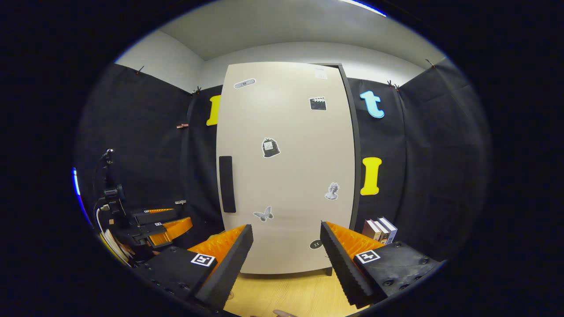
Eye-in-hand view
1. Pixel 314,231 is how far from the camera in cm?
34.5 cm
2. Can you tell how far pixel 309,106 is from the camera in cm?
34.6 cm
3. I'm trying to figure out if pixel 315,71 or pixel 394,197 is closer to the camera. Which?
Pixel 315,71
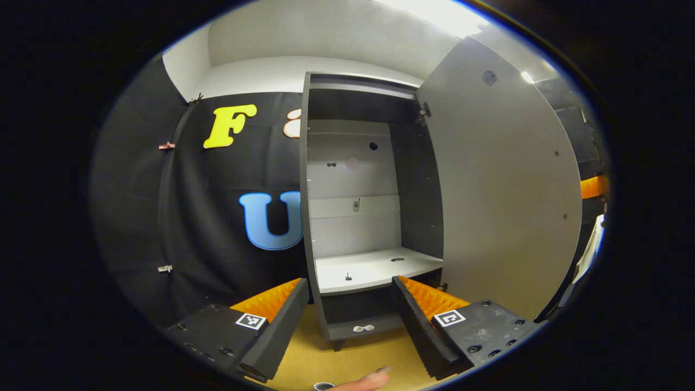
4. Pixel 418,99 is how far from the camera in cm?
46.5 cm
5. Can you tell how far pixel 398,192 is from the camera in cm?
71.4 cm
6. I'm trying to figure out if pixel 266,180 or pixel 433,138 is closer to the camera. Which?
Pixel 433,138
